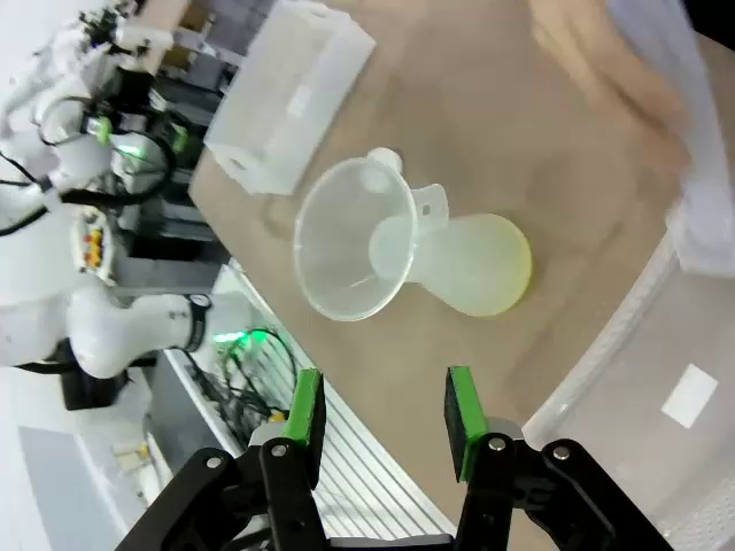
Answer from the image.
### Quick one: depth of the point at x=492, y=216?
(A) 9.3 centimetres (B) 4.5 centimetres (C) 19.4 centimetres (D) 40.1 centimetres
D

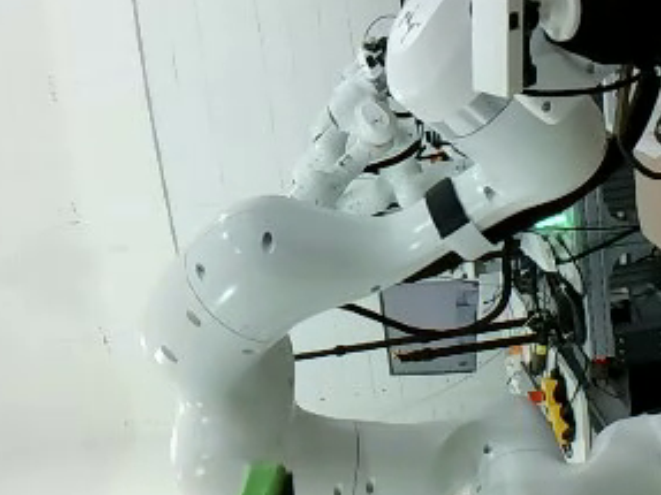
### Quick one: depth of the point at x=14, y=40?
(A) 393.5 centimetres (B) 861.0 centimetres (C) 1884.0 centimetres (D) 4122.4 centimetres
A

